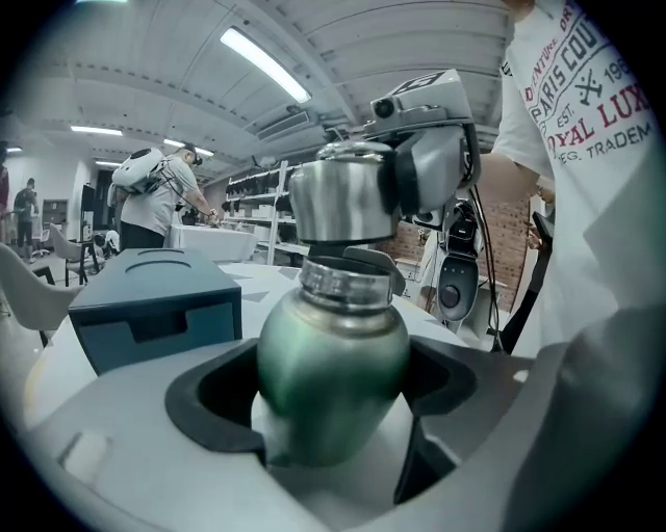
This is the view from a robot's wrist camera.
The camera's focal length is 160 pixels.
Operator: Pixel <321, 334> is how far from the camera?
Robot: 2.9in.
Operator: Which one is more distant from the lens: pixel <384, 258> or pixel <398, 245>?
Robot: Pixel <398, 245>.
Operator: Which is closest to the camera between pixel <248, 149> and pixel <231, 175>?
Robot: Pixel <248, 149>.
Operator: Looking at this photo, what's the depth of pixel <220, 254>?
Robot: 43.6in.
Operator: What's the distance from my viewpoint to pixel <263, 273>?
Robot: 16.5in.
